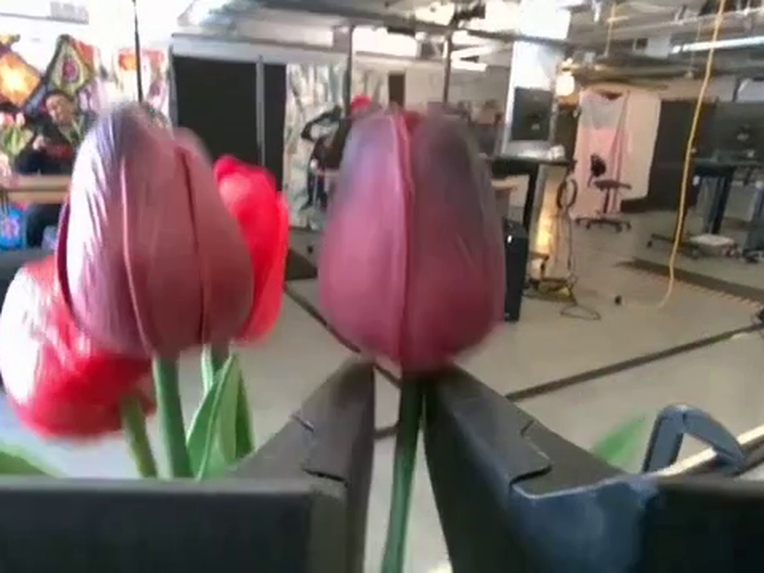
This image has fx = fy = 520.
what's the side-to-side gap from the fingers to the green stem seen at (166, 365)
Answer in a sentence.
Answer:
For the fingers to line up with the green stem seen at (166, 365), the hand should shift 4.7cm left.
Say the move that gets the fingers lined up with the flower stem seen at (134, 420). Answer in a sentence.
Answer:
The in-plane displacement between the gripper axis and the flower stem seen at (134, 420) amounts to 5.7cm left and 0.8cm down.
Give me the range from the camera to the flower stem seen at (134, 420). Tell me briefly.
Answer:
The depth of the flower stem seen at (134, 420) is 10.9cm.
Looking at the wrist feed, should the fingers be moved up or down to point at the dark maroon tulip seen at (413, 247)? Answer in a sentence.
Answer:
To line up on the dark maroon tulip seen at (413, 247), the camera view shows the gripper should go up.
